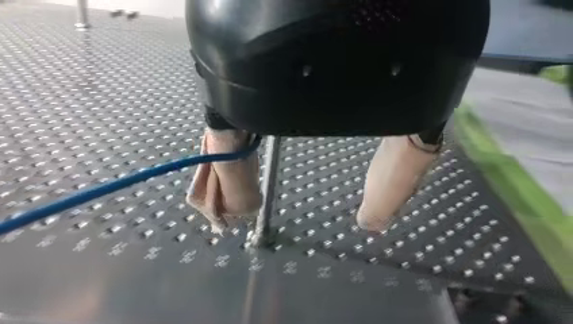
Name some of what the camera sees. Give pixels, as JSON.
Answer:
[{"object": "blue cable", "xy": [127, 181]}]

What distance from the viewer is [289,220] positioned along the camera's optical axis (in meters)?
0.28

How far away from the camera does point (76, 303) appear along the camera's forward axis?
0.20 meters

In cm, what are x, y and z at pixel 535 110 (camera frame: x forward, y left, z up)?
(60.5, -35.9, 9.5)

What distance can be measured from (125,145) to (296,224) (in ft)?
0.55

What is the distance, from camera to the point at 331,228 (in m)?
0.28

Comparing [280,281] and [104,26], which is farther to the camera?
[104,26]

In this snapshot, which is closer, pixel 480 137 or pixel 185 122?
pixel 185 122

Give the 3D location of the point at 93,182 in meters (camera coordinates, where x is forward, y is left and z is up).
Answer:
(0.293, 0.140, -0.006)

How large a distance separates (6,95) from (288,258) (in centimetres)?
34.1

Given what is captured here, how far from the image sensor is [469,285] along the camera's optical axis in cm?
25.1

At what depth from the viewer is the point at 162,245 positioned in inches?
9.67

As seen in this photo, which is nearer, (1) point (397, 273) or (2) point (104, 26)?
(1) point (397, 273)

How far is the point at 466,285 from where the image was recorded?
25.1 centimetres

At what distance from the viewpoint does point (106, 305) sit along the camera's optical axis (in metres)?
0.20

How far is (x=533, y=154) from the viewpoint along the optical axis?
448 millimetres

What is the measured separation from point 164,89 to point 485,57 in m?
0.65

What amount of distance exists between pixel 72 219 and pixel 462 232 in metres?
0.26
